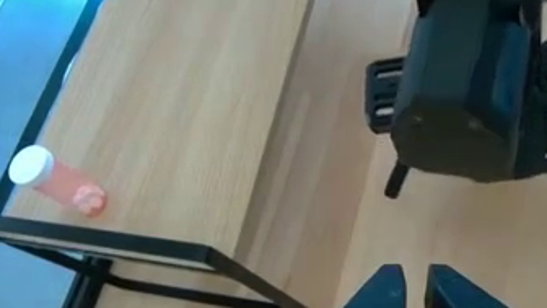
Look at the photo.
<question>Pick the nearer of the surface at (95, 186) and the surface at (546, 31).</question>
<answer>surface at (95, 186)</answer>
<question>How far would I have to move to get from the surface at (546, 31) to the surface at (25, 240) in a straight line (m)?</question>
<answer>0.481</answer>
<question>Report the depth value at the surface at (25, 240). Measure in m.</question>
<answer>0.379</answer>
